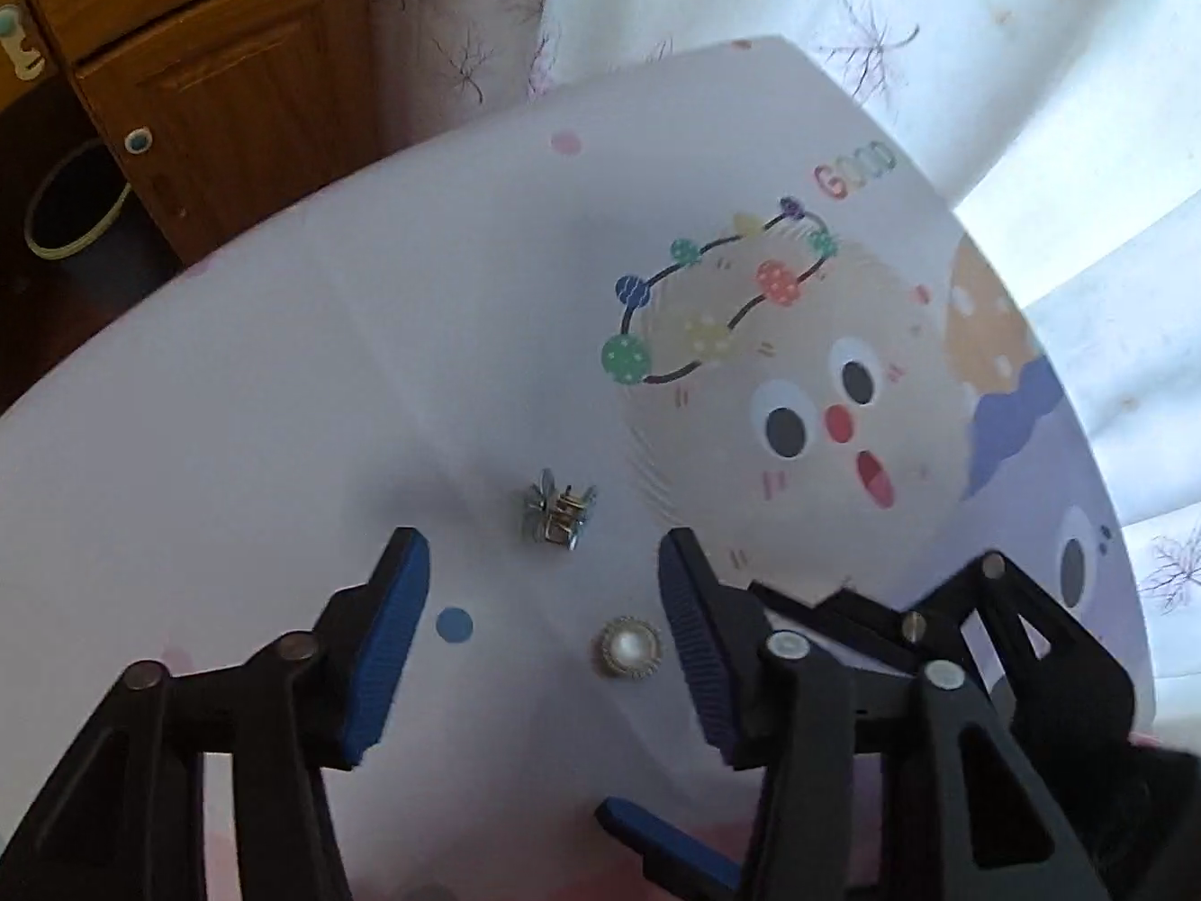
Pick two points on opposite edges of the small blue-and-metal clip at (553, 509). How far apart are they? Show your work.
Real size ≈ 2.1 cm
Edge pixels: (524, 499), (586, 522)
Size in pixels = √((586 − 524)² + (522 − 499)²) = 66 px
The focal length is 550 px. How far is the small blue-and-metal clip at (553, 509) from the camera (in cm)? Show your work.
Distance from the camera = focal length × real size ÷ size in pixels = 550 × 2.1 ÷ 66 = 17.5 cm
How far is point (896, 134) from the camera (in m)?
0.272
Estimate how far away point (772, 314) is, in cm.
21.3
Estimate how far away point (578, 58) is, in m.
0.352
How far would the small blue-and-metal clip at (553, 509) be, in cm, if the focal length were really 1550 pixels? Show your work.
Distance from the camera = focal length × real size ÷ size in pixels = 1550 × 2.1 ÷ 66 = 49.3 cm
